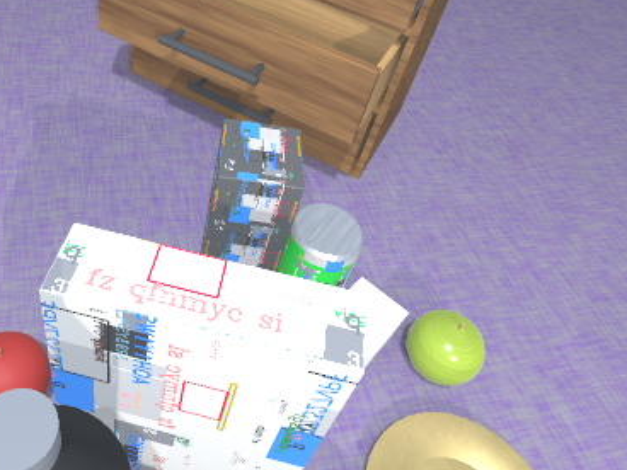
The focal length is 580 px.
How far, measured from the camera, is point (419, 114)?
3.086 feet

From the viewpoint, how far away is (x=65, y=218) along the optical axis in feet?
2.100

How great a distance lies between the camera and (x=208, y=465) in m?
0.468

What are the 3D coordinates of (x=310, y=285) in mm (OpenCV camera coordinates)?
(-3, 30, 366)

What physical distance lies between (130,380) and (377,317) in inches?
12.51

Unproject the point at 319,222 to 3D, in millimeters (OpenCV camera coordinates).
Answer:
(4, -14, 584)

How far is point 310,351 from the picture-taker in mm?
337

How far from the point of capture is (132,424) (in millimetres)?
432

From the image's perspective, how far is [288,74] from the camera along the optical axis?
62.8cm

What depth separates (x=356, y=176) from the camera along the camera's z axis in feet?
2.635

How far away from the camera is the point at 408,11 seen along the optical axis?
2.019ft

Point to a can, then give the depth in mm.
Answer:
[322, 244], 566 mm
